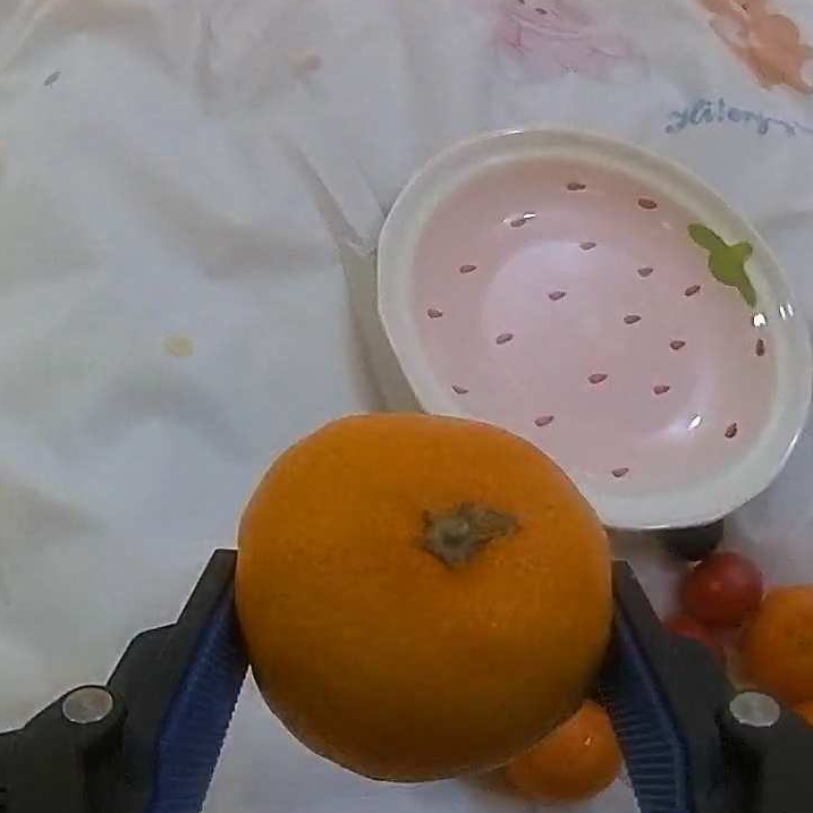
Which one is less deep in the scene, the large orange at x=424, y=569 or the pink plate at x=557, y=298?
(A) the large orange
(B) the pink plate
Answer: (A)
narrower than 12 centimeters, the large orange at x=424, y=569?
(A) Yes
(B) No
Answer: (A)
